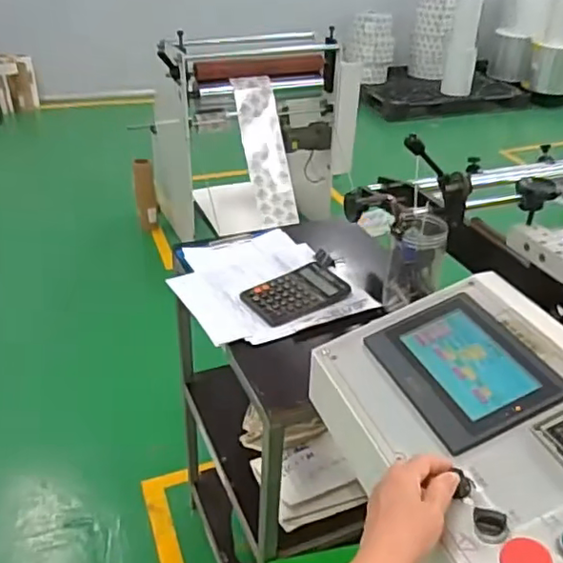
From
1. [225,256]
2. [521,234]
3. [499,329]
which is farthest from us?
[225,256]

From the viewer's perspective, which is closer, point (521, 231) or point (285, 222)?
point (521, 231)

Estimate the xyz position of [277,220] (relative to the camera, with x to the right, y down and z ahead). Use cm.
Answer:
(-1.6, -26.4, 262.0)

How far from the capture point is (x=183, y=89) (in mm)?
2498

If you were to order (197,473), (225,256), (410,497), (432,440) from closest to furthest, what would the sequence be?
1. (410,497)
2. (432,440)
3. (225,256)
4. (197,473)

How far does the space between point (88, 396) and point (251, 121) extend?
1301mm

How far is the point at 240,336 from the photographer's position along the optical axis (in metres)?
0.980

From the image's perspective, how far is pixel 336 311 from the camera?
1.036 metres

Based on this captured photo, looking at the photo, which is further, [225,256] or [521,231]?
[225,256]

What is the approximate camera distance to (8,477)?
5.414 feet

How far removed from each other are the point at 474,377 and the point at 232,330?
43.5cm

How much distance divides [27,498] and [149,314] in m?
0.684

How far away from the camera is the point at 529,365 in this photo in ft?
2.192

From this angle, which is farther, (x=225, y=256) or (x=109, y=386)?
(x=109, y=386)

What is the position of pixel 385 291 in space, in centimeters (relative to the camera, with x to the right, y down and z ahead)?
(18.2, 1.8, 105.1)

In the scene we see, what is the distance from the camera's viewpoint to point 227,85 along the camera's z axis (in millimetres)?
2639

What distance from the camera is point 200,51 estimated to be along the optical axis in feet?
8.412

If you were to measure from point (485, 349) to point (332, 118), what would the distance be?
2.344 m

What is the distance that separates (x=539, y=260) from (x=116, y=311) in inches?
60.16

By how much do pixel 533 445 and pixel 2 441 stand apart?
59.68 inches

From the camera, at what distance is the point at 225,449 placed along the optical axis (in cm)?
125.3

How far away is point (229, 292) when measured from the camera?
1.082m

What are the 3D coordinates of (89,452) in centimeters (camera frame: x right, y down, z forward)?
(-57.5, 51.0, 180.3)
